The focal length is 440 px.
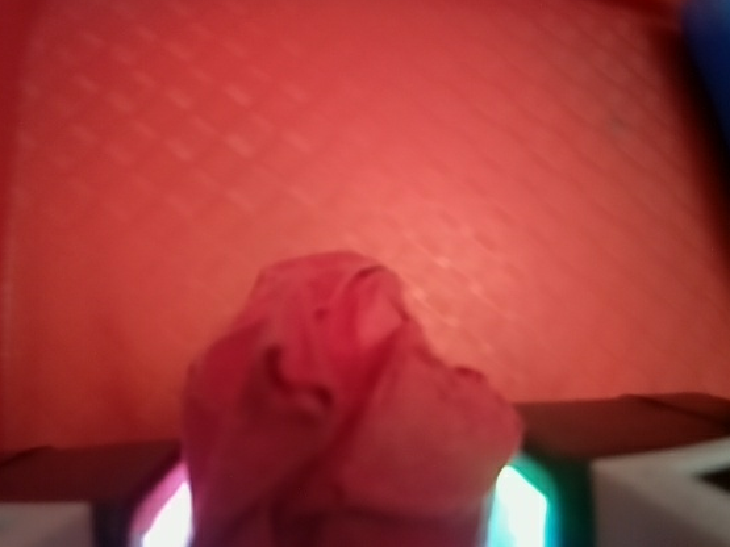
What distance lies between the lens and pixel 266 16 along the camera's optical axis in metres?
0.093

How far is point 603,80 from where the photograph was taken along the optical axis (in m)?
0.104

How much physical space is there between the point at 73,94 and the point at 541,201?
10.1 centimetres

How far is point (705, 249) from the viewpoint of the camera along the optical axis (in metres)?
0.101

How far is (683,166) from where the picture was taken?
104 mm

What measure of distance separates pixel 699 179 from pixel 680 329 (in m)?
0.038

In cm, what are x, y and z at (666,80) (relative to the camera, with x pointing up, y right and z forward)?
(4.9, 7.6, 10.8)

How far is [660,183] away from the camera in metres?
0.102

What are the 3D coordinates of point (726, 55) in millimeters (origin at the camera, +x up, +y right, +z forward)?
(49, 81, 92)

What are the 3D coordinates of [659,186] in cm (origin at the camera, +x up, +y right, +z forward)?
(2.1, 6.9, 10.2)

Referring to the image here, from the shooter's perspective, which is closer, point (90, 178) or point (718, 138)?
point (90, 178)

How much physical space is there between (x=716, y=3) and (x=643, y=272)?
65 millimetres

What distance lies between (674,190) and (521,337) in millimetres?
54

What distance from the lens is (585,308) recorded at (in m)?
0.093

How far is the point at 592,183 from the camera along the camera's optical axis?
3.89 inches

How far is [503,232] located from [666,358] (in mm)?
46

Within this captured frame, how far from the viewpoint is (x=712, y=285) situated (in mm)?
100

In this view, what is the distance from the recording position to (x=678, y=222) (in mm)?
101

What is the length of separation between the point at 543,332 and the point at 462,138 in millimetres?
44
